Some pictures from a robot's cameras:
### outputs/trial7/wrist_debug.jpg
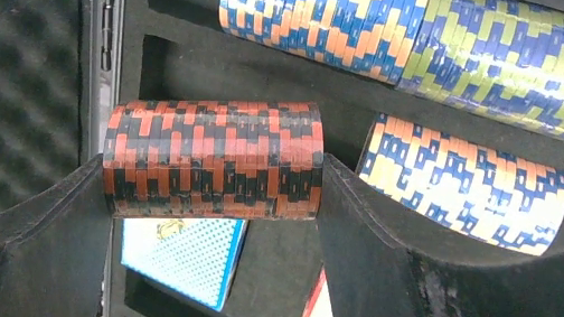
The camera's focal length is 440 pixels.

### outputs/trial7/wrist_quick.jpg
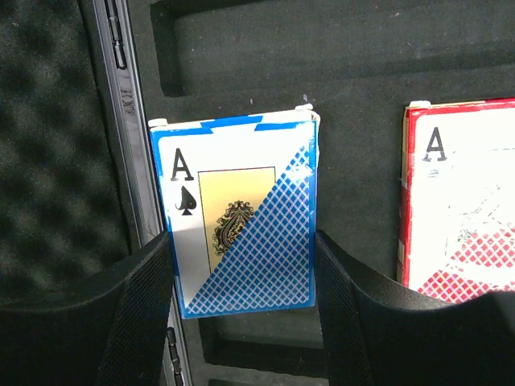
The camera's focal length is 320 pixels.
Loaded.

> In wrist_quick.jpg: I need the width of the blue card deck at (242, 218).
6.1 cm
